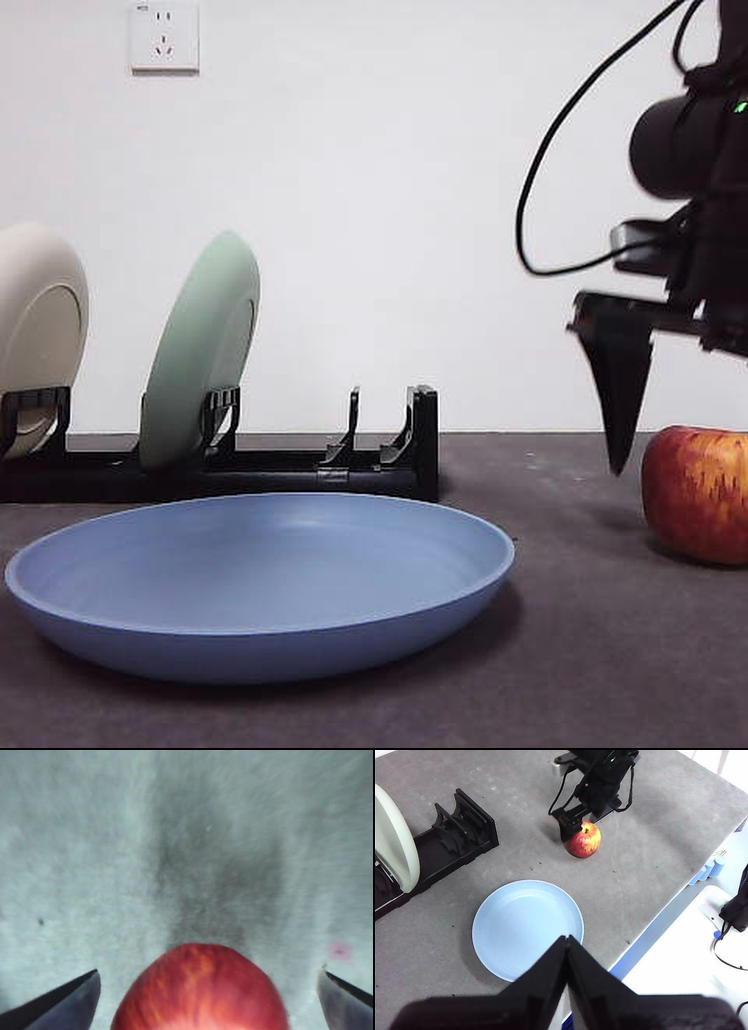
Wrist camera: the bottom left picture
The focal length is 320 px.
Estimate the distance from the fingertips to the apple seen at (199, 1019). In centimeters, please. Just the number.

3.1

